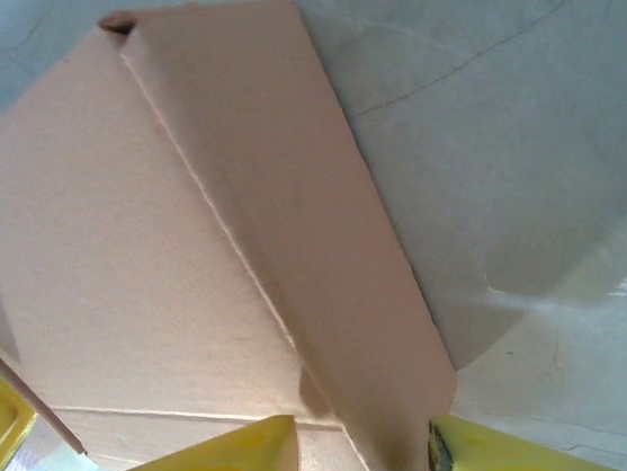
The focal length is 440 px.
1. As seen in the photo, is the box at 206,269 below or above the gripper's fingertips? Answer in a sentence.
The box at 206,269 appears above the gripper's fingertips in the photo.
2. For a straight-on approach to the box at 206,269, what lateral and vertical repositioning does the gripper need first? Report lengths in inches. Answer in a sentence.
You point straight at the box at 206,269 after moving 1.1 in left and 1.6 in up.
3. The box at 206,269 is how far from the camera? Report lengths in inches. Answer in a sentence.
Along the camera's viewing axis, the box at 206,269 is 3.0 in out.
